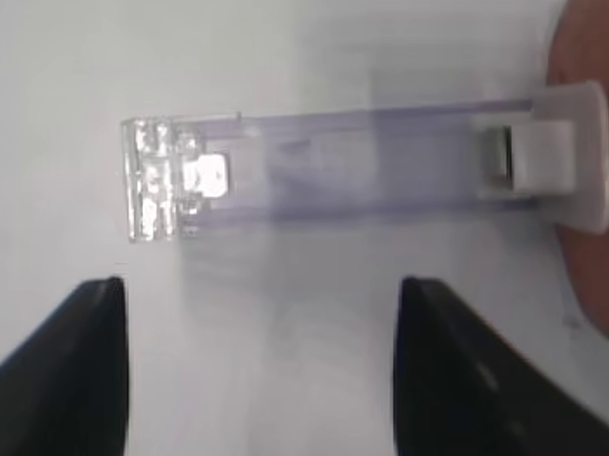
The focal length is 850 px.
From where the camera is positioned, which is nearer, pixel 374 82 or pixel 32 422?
pixel 32 422

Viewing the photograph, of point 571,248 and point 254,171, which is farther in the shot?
point 254,171

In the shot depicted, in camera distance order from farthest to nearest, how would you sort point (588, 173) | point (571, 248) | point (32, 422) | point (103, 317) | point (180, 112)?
point (180, 112) > point (571, 248) > point (588, 173) > point (103, 317) > point (32, 422)

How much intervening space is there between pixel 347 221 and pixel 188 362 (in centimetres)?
6.6

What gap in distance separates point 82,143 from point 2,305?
2.24 inches

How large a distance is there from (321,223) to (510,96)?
0.232 feet

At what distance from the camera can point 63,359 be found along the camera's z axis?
93 mm

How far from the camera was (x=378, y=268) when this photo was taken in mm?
271

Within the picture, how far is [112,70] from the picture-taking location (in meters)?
0.26

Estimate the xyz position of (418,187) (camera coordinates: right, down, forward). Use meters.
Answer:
(0.035, -0.013, 0.267)

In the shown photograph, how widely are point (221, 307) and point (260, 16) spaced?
92 millimetres

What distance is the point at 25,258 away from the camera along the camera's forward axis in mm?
268

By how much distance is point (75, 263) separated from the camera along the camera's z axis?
26.9cm

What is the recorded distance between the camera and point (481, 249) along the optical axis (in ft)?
0.89

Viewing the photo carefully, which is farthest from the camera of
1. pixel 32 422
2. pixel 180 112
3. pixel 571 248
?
pixel 180 112

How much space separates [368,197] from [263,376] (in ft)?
0.21

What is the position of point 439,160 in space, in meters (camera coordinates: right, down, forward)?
(0.042, -0.021, 0.266)

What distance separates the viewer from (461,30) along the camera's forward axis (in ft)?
0.86

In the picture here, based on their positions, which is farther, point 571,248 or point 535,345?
point 535,345

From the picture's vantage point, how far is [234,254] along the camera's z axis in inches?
10.60

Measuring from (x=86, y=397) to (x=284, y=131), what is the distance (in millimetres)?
176

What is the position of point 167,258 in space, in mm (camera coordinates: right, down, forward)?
(-43, 10, 269)

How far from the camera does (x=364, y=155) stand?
26.6cm
